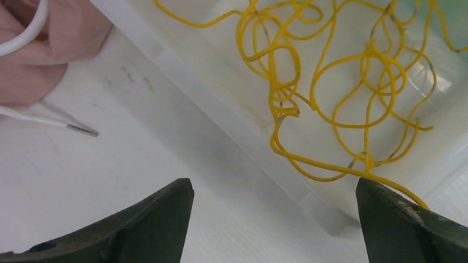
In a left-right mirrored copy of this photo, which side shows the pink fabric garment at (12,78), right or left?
right

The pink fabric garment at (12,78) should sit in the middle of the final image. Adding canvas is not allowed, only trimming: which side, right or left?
right

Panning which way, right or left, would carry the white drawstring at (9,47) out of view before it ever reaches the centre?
right

